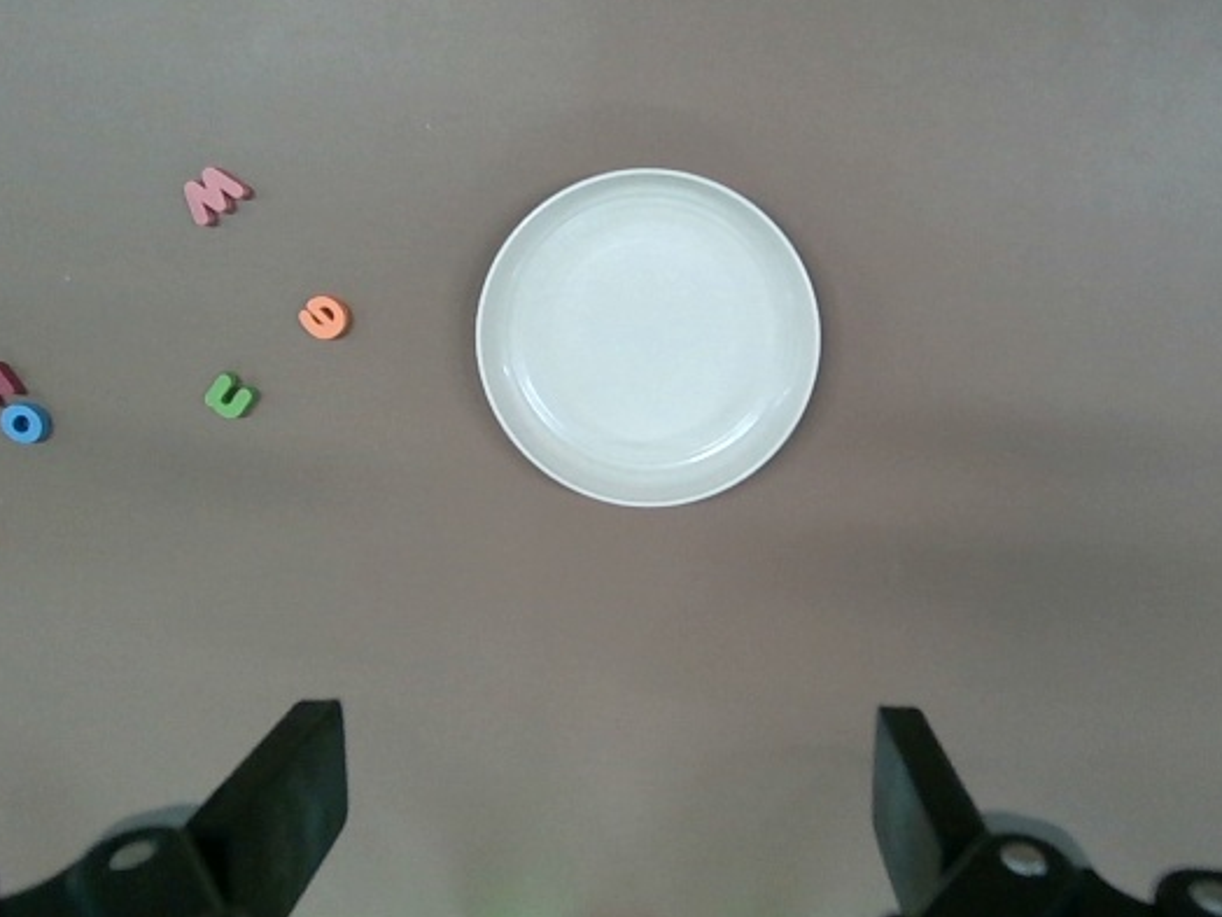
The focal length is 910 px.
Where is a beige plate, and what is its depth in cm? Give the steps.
Position in the image: (649, 339)
Edges: (476, 338), (822, 338)
Span in the image = 822 − 476 = 346 px
True span ≈ 20.0 cm
Depth = focal length × true span ÷ span in the image = 910 × 20.0 ÷ 346 = 52.6 cm
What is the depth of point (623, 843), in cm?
63.2
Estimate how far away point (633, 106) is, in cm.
51.5
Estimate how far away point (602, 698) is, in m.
0.60
